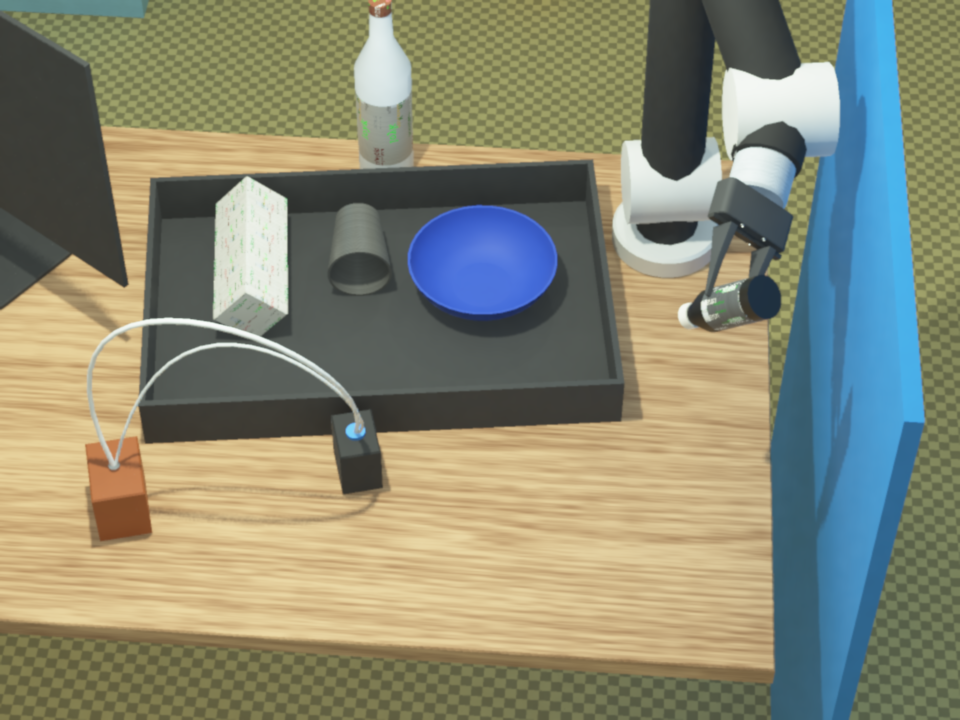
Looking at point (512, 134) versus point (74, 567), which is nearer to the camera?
point (74, 567)

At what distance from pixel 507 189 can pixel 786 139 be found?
0.564 m

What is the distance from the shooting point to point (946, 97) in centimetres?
415.8

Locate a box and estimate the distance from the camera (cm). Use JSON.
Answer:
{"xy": [250, 258], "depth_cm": 277.2}

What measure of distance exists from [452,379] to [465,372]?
2.0 centimetres

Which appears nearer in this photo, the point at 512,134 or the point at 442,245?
the point at 442,245

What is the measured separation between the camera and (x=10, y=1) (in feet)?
14.077

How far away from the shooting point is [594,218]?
2.858 meters

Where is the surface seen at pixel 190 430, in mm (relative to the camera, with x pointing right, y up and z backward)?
(-361, -88, -2676)

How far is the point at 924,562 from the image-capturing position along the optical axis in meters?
3.439

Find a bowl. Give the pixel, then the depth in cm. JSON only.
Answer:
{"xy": [482, 262], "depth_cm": 288.7}

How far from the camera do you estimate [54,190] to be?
2.658m

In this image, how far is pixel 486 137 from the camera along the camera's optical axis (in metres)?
4.080

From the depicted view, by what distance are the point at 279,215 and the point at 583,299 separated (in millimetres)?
421

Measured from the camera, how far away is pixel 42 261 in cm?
288.2

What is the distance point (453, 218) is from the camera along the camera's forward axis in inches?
113.62

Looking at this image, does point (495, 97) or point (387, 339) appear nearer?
point (387, 339)

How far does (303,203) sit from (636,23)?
1.538 metres

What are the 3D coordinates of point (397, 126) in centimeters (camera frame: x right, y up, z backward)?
(-11.2, 31.7, -291.2)
